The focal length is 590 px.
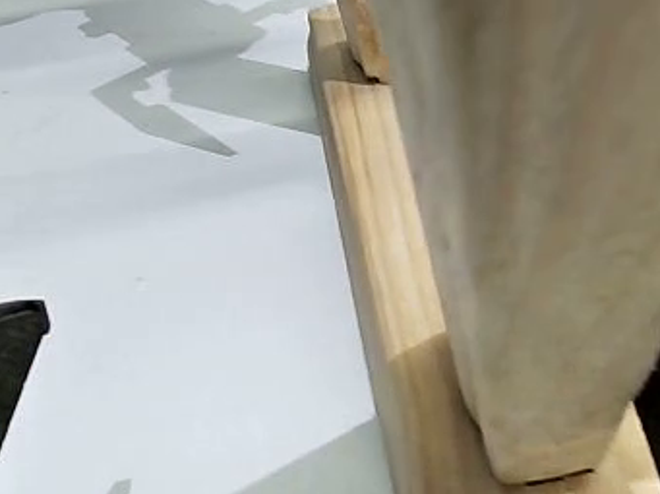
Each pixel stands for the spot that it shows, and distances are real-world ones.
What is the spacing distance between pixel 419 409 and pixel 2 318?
0.07 meters

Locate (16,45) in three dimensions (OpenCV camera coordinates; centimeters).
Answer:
(-15.6, -9.9, 29.9)

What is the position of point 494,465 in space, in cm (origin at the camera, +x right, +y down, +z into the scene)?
(2.6, 3.5, 9.1)

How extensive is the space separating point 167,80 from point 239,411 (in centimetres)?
17.0

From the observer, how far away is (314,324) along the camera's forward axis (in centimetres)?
15.5

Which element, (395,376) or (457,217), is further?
(395,376)

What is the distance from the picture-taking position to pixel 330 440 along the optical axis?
0.429ft

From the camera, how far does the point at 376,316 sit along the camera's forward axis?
0.453ft

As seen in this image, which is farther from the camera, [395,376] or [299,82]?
[299,82]

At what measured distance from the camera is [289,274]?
6.66 inches

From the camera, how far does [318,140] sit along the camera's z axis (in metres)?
0.22

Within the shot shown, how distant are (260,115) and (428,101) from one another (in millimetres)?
193

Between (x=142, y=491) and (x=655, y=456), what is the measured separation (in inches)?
4.00

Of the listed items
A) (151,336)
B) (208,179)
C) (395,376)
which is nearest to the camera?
(395,376)

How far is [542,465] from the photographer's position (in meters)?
0.09

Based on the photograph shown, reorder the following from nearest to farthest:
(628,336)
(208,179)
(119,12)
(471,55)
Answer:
(471,55) < (628,336) < (208,179) < (119,12)

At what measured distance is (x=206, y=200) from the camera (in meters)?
0.20

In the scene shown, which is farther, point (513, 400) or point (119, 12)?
point (119, 12)

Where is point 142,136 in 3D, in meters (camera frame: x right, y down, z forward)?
(-0.072, -0.042, 0.229)

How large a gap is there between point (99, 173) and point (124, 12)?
0.451 ft

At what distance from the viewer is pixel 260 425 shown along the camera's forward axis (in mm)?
136

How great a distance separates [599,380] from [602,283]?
0.074ft

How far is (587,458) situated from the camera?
91mm
